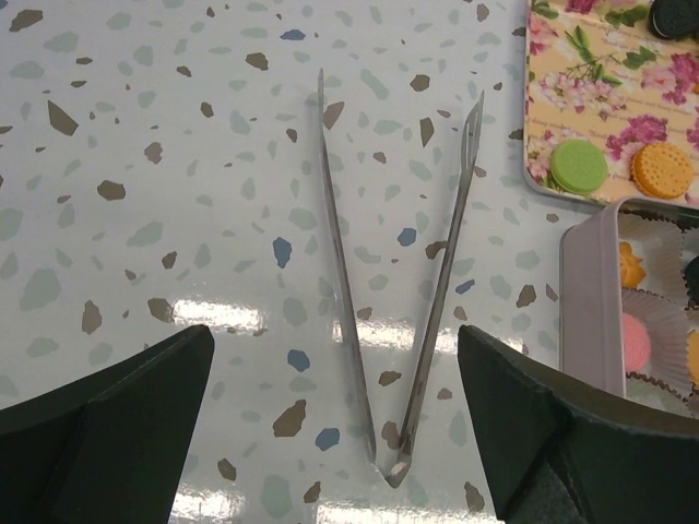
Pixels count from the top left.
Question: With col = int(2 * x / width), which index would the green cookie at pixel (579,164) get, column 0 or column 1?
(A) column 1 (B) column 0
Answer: (A)

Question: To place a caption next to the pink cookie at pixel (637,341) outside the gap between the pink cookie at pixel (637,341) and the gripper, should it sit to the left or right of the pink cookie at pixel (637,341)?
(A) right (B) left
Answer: (A)

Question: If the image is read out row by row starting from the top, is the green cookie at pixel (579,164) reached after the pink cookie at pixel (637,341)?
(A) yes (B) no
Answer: (B)

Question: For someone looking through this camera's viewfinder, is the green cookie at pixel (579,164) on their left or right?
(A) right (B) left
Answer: (A)

